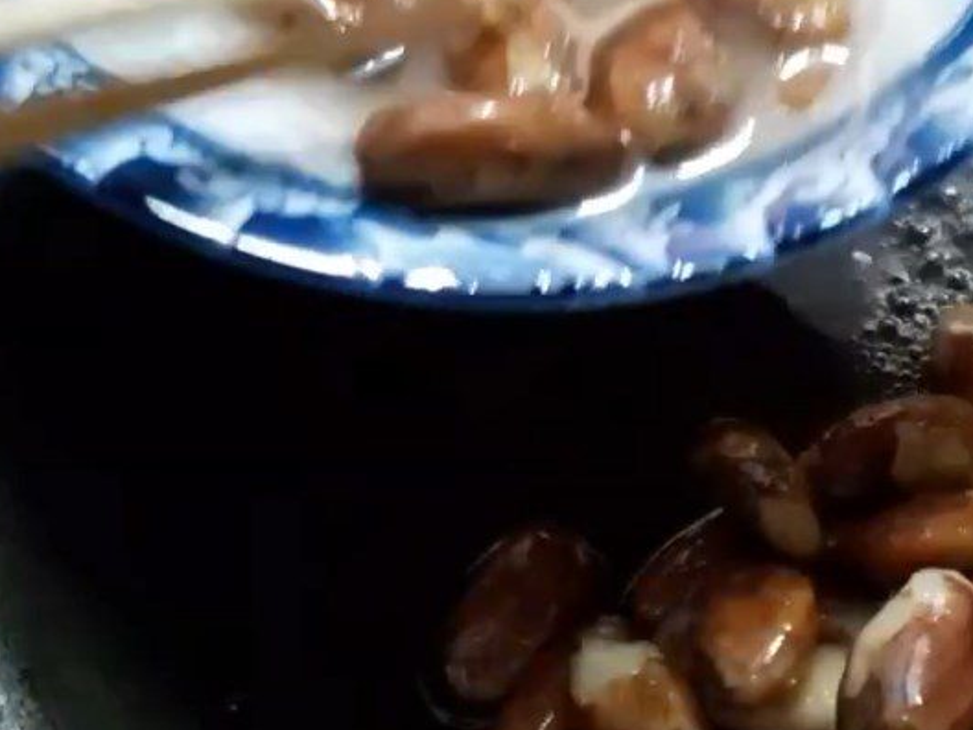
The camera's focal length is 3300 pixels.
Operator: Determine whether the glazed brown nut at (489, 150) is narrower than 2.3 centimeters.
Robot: Yes.
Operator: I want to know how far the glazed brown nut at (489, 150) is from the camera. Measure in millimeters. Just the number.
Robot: 276
